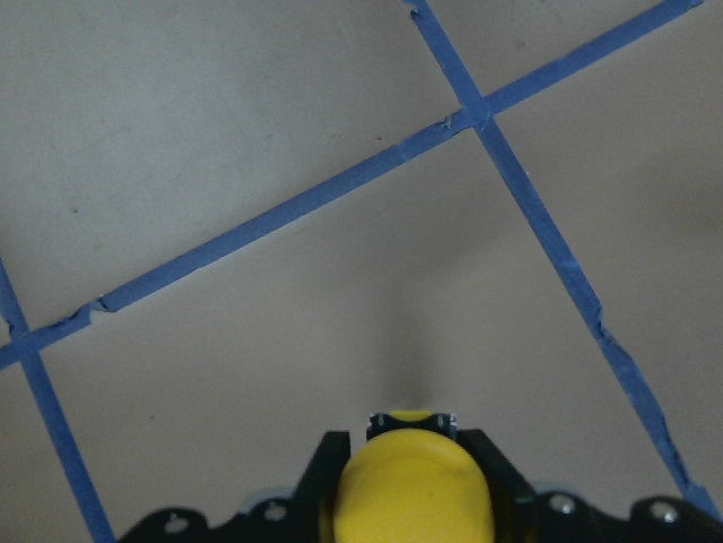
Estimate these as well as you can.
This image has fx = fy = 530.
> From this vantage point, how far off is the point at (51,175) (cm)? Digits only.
25.9
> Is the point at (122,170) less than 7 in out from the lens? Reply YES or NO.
NO
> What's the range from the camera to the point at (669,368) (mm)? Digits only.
224
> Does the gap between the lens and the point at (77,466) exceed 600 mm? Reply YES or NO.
NO
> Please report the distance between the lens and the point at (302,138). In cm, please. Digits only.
25.0
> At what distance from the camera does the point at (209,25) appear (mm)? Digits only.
260
